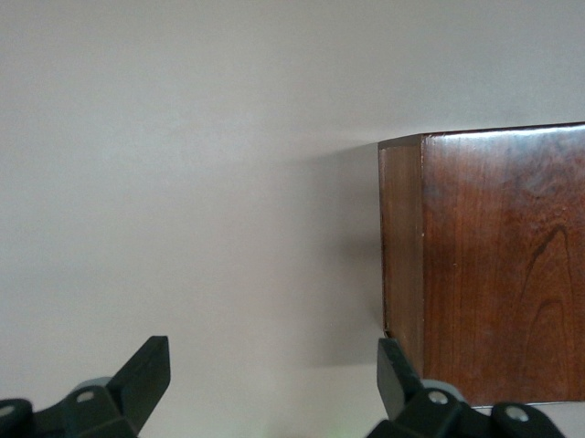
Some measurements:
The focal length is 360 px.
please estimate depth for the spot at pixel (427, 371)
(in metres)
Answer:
Depth: 0.436 m.
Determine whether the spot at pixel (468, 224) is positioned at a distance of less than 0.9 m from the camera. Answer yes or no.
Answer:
Yes.
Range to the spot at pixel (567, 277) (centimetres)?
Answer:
It's 41.4 cm away.
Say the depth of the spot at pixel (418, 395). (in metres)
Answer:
Its depth is about 0.110 m.
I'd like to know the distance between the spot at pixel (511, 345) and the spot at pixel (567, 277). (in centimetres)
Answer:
roughly 10.3 cm
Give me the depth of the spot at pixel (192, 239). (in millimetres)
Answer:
Maybe 622 mm.
